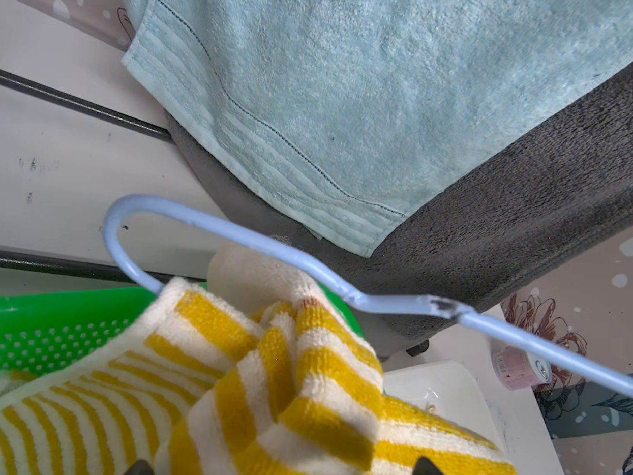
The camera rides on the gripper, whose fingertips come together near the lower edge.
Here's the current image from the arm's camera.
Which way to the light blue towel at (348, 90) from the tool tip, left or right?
right
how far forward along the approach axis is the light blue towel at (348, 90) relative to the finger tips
23.2 cm
